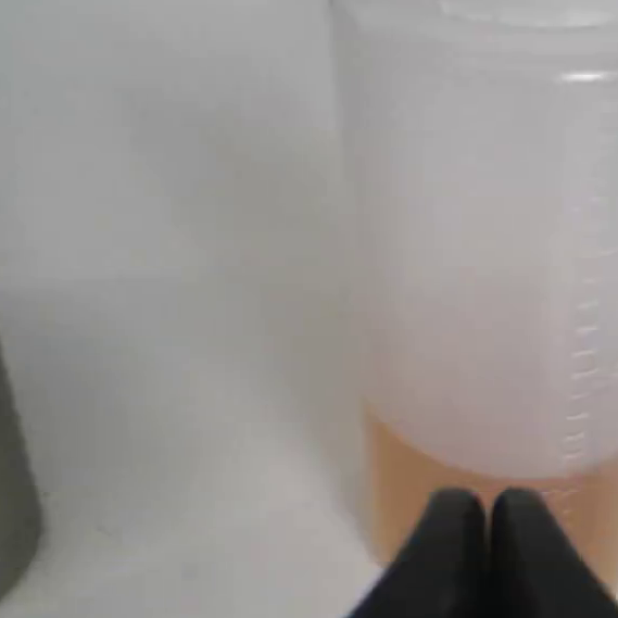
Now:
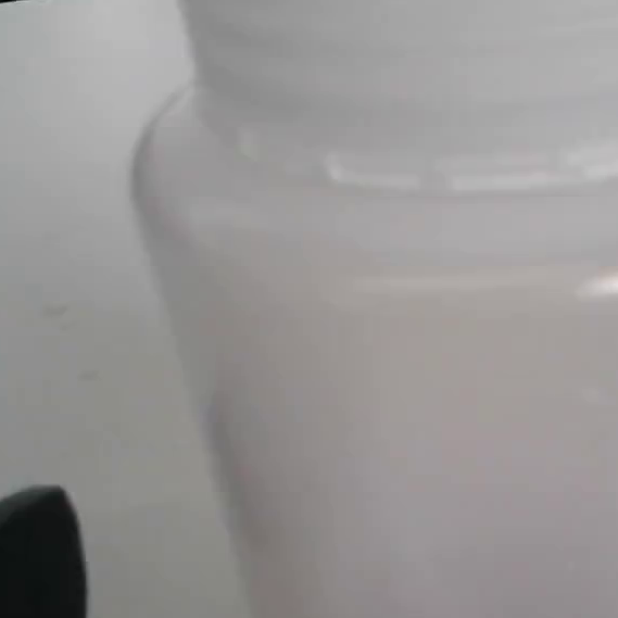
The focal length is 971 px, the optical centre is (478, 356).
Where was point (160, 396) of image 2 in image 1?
[241, 189]
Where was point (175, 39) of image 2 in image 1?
out of view
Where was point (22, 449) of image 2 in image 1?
[135, 213]
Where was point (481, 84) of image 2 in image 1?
out of view
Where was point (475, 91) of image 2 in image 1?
out of view
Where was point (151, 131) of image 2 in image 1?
out of view
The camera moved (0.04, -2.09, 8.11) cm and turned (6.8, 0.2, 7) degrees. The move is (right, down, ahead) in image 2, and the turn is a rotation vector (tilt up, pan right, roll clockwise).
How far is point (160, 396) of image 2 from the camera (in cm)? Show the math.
Match in image 1: (241, 189)
Lens distortion: small
Without the rotation = (241, 189) rotated by (-6.8, -0.2, -7) degrees = (229, 335)
Parallax in x = 229 - 160 = 69 px
Pixels from centre = 229 - 478 = -249 px
Depth = (focal length * move right - pixels from centre * move ahead) / parallax = (971 * 0.04 - (-249) * 8.11) / 69 = (38.84 - (-2019.39)) / 69 = 2058.23 / 69 = 29.8 cm
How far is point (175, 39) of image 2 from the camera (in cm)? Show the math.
Match in image 1: out of view, so can't triangulate
Estimated depth ~ 61.7 cm
